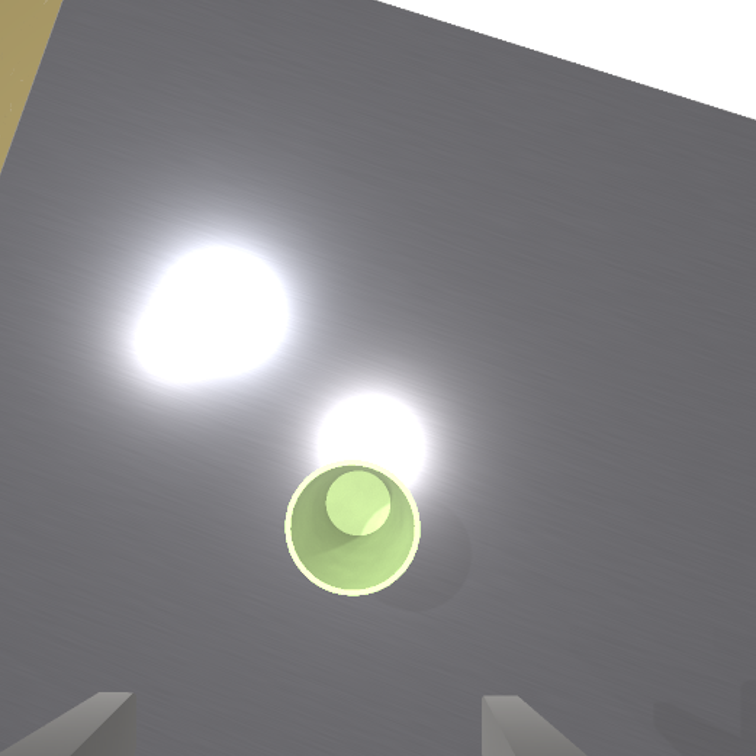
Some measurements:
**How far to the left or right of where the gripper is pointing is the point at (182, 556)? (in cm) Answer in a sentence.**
To line the gripper up with the point at (182, 556), it needs to move 11.7 centimetres to the left.

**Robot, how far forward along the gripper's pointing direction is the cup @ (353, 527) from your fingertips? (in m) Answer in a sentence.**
Only counting the approach direction, the cup @ (353, 527) is forward of the fingertip plane by 0.326 metres.

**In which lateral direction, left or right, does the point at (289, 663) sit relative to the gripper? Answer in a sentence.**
For alignment with the point at (289, 663), the direction of travel is left.

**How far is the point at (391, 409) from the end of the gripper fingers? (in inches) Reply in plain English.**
Straight-line range from the fingertips to the point at (391, 409): 13.3 inches.

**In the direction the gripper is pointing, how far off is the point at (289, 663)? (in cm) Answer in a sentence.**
In the pointing direction, the distance still to close between the jaws and the point at (289, 663) is 32.9 centimetres.

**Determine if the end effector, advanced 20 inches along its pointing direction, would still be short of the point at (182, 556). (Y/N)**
N

